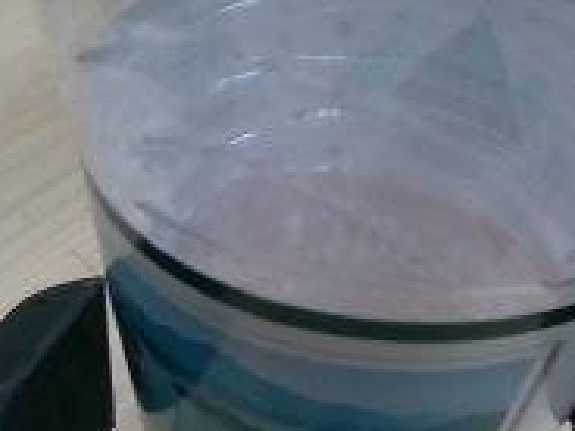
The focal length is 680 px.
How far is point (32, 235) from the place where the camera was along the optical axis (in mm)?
228

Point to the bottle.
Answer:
[326, 416]

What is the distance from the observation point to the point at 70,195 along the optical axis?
24.1cm

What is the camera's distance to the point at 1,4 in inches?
13.25

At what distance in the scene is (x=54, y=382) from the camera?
0.259 feet
